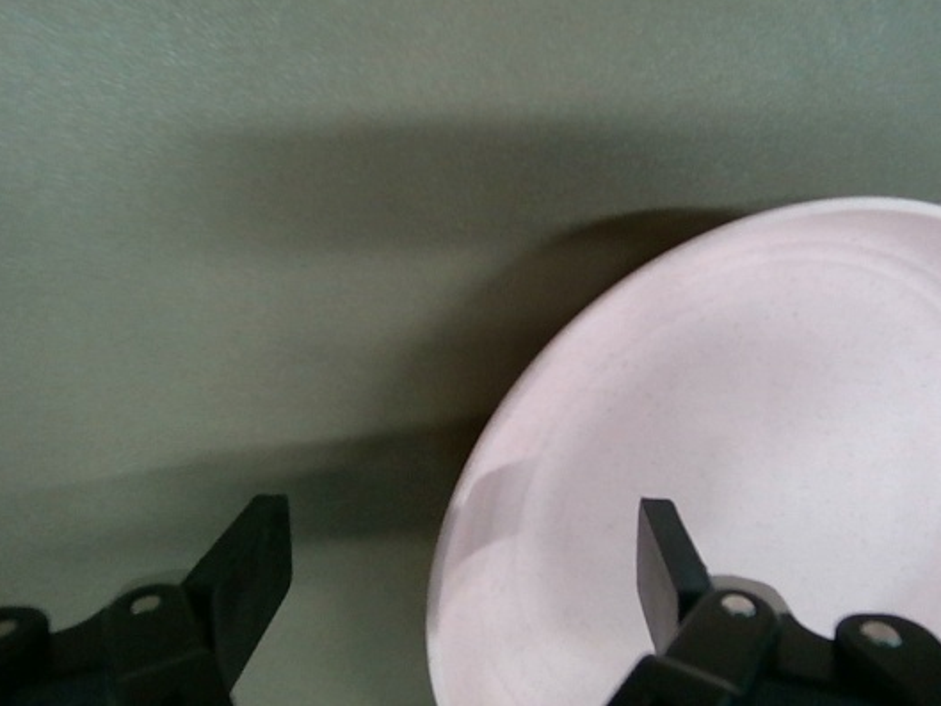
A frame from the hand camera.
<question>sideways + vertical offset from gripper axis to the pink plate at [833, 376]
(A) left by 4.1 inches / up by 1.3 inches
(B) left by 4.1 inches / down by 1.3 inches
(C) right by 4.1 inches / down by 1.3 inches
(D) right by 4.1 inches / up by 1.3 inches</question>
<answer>(D) right by 4.1 inches / up by 1.3 inches</answer>
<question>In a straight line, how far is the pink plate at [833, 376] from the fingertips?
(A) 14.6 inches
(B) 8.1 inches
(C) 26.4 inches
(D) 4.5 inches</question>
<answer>(D) 4.5 inches</answer>
